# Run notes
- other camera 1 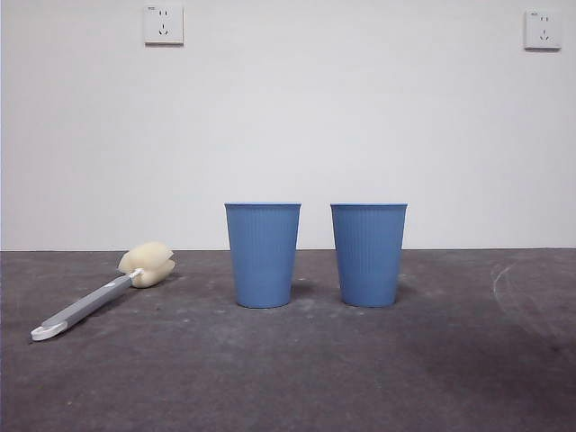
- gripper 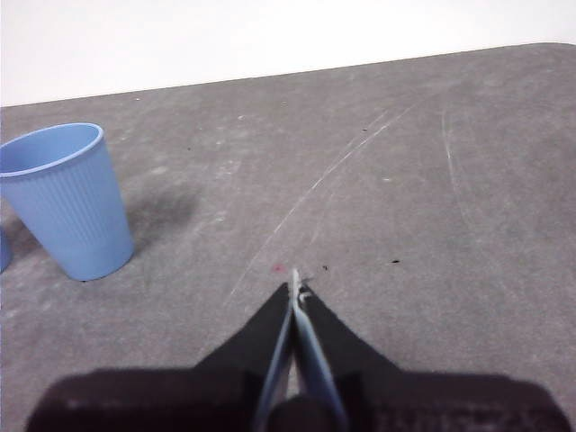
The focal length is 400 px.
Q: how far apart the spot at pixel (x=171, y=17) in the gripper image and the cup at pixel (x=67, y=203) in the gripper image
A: 0.510 meters
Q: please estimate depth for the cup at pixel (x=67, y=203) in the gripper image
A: 0.280 meters
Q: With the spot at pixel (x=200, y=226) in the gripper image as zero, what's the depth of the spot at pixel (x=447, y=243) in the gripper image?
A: -0.061 meters
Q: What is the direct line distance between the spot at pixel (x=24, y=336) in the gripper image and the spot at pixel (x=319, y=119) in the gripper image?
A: 0.397 meters
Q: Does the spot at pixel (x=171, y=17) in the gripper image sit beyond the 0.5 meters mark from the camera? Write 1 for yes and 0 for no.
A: 1
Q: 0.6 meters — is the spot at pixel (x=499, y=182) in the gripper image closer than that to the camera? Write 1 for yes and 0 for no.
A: 1
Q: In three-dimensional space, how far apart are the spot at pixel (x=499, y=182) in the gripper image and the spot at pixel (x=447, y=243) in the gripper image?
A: 0.101 meters
